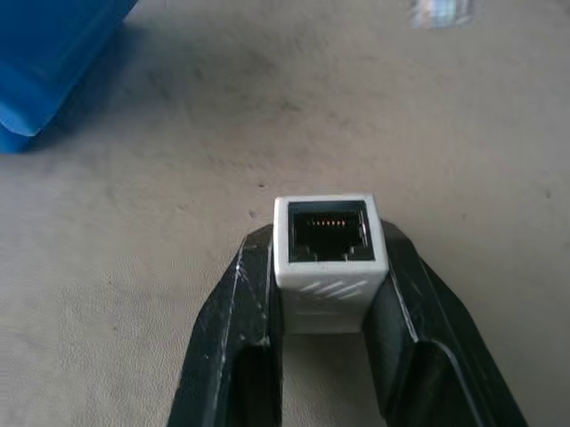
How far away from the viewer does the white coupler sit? About 7.0 cm
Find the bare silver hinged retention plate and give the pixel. Not in the image
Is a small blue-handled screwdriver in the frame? No
